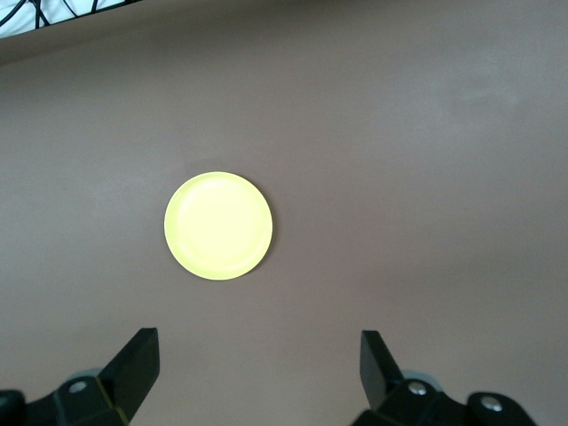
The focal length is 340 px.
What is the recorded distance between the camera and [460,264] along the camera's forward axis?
584 mm

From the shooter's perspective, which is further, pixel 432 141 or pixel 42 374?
pixel 42 374

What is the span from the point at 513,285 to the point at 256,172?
47.9 centimetres

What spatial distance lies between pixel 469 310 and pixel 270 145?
1.457 feet

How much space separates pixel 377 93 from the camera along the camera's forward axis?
568mm

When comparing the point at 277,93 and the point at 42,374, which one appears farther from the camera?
the point at 42,374

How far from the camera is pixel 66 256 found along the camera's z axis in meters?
0.609

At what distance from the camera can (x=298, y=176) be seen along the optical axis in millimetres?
583

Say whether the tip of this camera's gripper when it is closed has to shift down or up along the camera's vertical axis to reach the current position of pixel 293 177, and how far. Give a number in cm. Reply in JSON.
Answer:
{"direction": "up", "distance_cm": 12.3}

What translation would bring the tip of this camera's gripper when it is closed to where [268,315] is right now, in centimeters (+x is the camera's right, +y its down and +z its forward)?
(-2.0, 11.8, 44.0)

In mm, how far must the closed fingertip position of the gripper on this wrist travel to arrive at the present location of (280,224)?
429

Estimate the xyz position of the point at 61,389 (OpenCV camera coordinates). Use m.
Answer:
(-0.069, 0.053, 0.104)

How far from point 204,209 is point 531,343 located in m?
0.610

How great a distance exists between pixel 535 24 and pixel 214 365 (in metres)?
0.789

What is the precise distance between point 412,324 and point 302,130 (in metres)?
0.384

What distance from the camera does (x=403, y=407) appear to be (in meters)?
0.096

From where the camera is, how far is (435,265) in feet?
1.921

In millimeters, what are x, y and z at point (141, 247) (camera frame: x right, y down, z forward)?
(-254, 58, 602)

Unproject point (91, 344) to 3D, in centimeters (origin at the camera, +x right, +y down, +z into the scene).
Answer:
(-35.4, 23.7, 61.9)

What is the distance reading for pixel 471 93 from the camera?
1.847 ft

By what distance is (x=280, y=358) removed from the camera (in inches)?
23.94

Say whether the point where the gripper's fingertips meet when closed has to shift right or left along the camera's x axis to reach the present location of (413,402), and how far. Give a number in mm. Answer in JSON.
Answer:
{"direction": "right", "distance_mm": 47}

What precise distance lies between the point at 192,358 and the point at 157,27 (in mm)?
578

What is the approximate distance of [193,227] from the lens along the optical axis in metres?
0.594

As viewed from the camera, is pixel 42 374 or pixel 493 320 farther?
pixel 42 374
